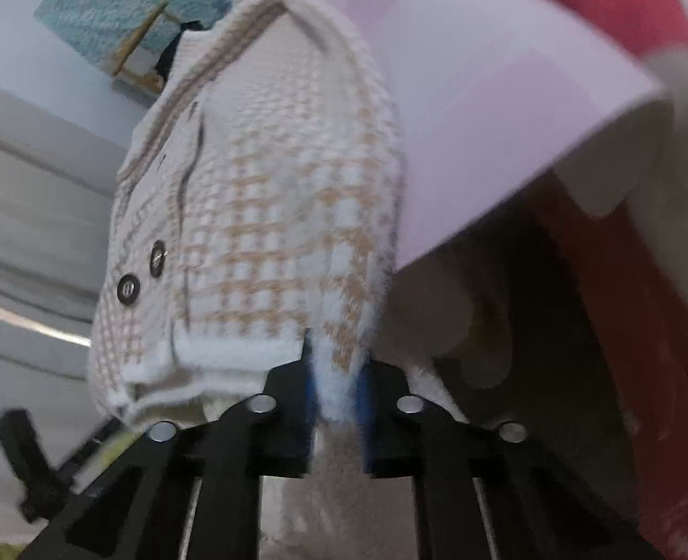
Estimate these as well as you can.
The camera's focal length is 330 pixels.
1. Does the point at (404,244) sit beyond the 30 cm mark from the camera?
No
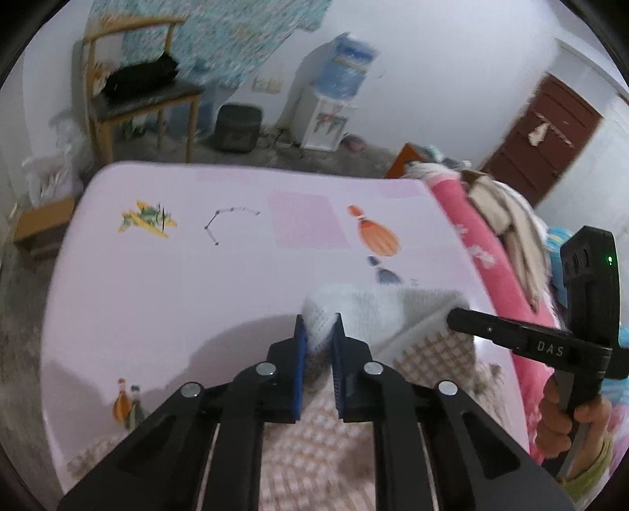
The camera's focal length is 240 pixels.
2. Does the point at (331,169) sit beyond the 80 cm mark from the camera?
Yes
